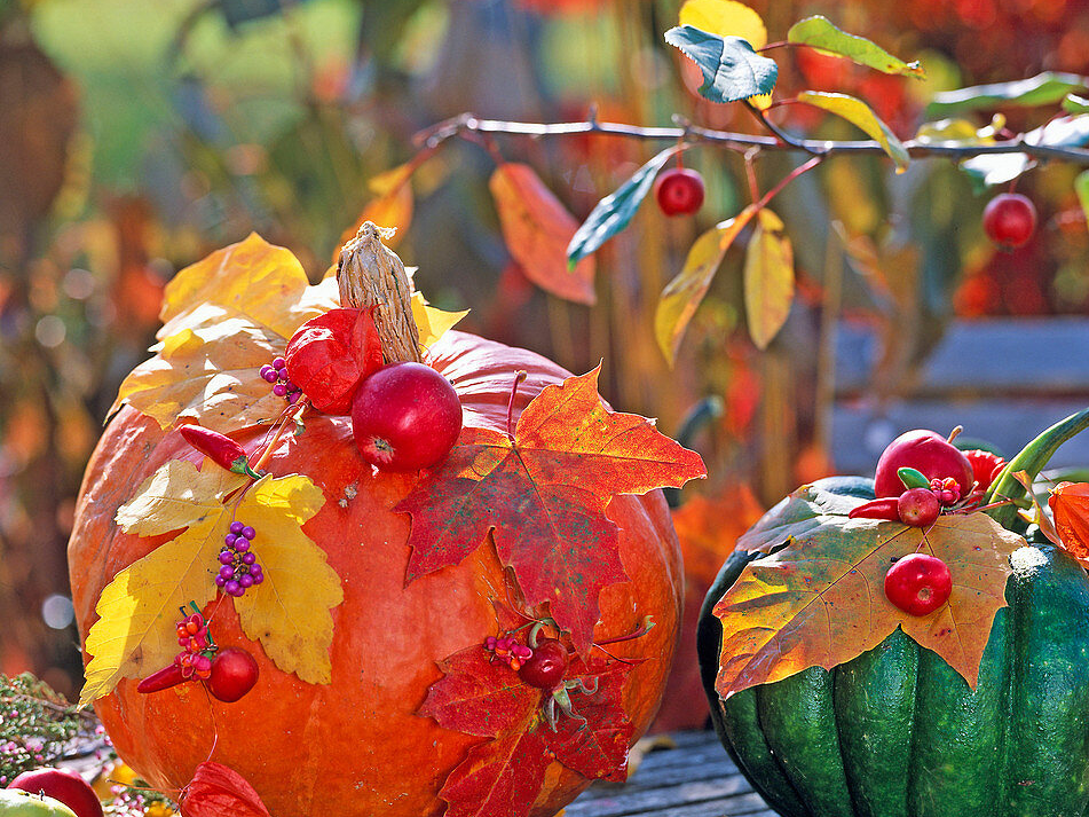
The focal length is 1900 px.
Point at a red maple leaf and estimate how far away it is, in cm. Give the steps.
Position in the image: (546, 497)
Edge pixels: (408, 564), (670, 440)
Apparent size = √((670 − 408)² + (564 − 440)²) = 290 px
True size ≈ 12.6 cm
Depth = focal length × true size / apparent size = 1900 × 12.6 / 290 = 82.6 cm
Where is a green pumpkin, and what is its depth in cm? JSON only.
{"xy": [953, 733], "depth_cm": 83.6}
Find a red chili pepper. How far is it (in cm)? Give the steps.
Position in the image: (219, 449)
Edge pixels: (180, 426), (261, 477)
Apparent size = √((261 − 180)² + (477 − 426)²) = 96 px
True size ≈ 4.1 cm
Depth = focal length × true size / apparent size = 1900 × 4.1 / 96 = 81.1 cm
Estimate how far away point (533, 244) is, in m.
1.090
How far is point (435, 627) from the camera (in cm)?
83.1
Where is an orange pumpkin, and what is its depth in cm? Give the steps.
Position in the image: (377, 644)
Edge pixels: (100, 699), (679, 558)
Apparent size = √((679 − 100)² + (699 − 558)²) = 596 px
True size ≈ 26.5 cm
Depth = focal length × true size / apparent size = 1900 × 26.5 / 596 = 84.5 cm
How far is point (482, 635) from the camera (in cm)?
83.6
